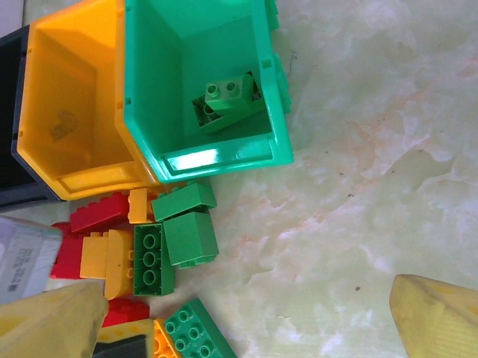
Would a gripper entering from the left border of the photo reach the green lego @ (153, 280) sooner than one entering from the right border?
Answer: yes
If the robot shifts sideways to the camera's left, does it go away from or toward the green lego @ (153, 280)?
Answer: toward
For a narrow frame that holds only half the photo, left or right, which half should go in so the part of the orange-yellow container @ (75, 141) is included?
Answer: left
